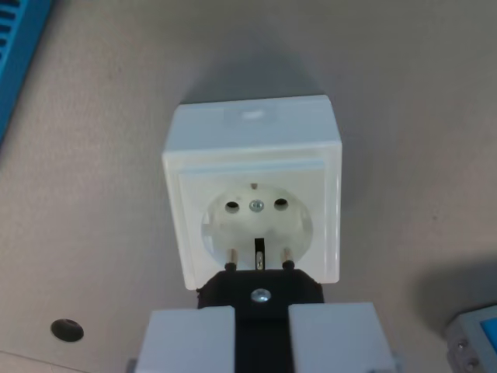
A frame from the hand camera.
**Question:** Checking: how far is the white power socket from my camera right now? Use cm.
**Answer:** ~15.7 centimeters

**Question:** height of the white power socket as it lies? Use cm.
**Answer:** ~5.0 centimeters

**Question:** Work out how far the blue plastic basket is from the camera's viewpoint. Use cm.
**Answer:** ~15.3 centimeters

